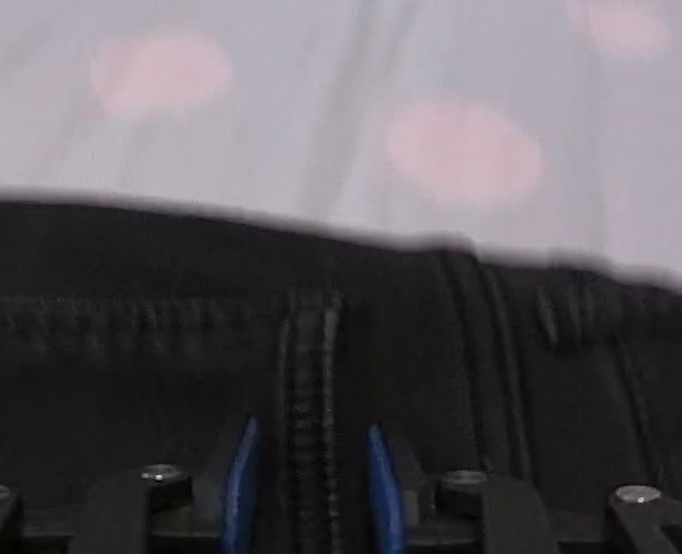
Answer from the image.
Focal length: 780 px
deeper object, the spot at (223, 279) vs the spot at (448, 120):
the spot at (448, 120)
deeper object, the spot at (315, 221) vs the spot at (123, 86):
the spot at (123, 86)
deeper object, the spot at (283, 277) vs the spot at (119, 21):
the spot at (119, 21)
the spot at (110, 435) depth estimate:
14.3 cm
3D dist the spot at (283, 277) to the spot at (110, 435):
4.9 cm
